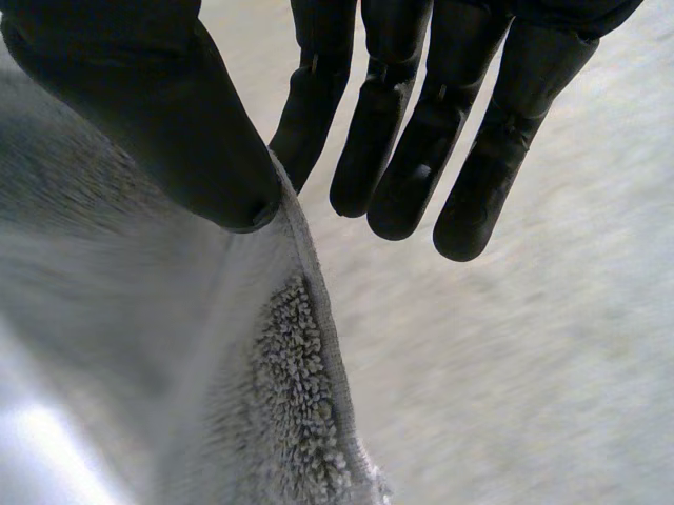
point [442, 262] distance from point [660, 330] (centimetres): 29.6
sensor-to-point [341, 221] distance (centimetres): 64.3
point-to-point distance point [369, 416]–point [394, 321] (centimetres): 13.4
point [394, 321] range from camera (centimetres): 59.4
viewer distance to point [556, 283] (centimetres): 57.9
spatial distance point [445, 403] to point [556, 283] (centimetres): 22.8
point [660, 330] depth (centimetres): 54.6
